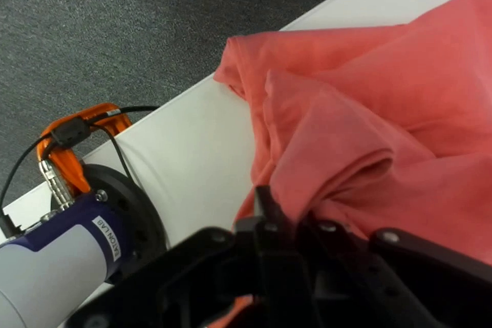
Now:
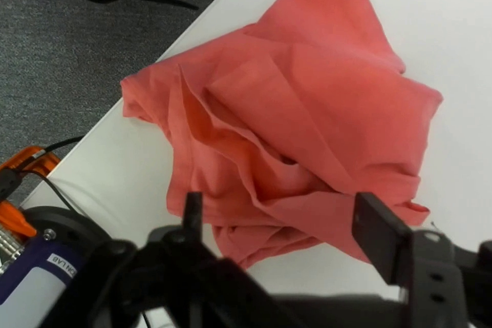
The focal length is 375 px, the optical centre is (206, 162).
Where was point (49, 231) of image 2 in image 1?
[102, 193]
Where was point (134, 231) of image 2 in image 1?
[185, 219]
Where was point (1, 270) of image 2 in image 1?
[46, 217]
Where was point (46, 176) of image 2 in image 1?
[114, 136]
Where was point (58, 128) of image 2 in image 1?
[138, 96]
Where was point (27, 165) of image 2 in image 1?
[99, 121]
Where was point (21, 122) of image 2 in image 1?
[107, 81]
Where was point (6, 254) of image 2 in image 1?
[56, 203]
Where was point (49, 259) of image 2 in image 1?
[94, 221]
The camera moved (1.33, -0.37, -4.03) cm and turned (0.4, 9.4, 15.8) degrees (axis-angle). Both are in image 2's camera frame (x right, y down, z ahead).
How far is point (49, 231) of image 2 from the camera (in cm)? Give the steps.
In image 1: (102, 193)
Lens distortion: small
With the camera's turn undone = (102, 193) rotated by (-0.4, -9.4, -15.8) degrees = (47, 235)
Shift in y = 235 - 231 = 4 px, too small to triangulate
Estimated depth ~ 44.0 cm
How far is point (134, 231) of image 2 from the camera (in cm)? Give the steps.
In image 1: (185, 219)
Lens distortion: small
With the camera's turn undone = (185, 219) rotated by (-0.4, -9.4, -15.8) degrees = (140, 235)
Shift in x = 140 - 134 = 6 px, too small to triangulate
Estimated depth ~ 45.2 cm
